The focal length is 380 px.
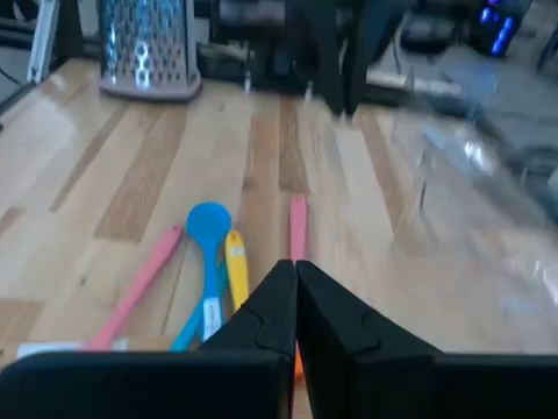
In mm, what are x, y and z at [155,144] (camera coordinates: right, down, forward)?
(-160, -83, 480)

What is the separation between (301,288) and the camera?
0.09 meters

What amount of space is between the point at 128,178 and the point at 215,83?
1.009ft

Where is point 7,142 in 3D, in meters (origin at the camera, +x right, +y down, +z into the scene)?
(-0.321, -0.079, 0.430)

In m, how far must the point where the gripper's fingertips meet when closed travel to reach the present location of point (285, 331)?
0.05

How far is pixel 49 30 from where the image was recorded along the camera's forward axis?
0.57 metres

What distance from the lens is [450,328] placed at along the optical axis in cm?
33.9

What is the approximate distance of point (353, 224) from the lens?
428mm

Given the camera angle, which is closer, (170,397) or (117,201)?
(170,397)

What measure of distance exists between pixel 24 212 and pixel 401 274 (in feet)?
1.23

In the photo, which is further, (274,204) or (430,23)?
(274,204)

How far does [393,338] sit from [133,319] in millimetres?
270

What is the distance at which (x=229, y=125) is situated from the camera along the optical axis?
1.806 ft

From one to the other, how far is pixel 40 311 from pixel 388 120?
57.8cm

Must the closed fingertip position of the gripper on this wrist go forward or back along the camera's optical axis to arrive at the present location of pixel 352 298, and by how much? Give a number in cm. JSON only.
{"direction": "back", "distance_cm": 3.0}

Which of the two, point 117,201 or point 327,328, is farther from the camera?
point 117,201

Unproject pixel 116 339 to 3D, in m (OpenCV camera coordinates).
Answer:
(-0.118, 0.094, 0.267)

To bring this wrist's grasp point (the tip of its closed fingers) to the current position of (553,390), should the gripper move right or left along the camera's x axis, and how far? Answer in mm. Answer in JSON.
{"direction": "right", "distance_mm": 21}

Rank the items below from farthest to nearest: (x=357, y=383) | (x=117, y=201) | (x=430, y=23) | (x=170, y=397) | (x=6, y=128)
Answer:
1. (x=6, y=128)
2. (x=117, y=201)
3. (x=430, y=23)
4. (x=357, y=383)
5. (x=170, y=397)

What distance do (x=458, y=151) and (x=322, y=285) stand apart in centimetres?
59.9

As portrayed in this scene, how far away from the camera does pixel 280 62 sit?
656 millimetres

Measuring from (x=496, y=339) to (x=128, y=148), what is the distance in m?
0.44

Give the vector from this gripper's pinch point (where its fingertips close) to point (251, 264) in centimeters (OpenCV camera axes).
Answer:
(-3.2, 3.2, 24.6)

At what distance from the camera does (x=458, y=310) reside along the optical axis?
0.36 meters

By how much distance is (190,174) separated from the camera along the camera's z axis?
1.461ft

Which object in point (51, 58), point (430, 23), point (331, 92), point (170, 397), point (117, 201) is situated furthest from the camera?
point (51, 58)

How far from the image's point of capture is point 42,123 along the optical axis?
18.57 inches
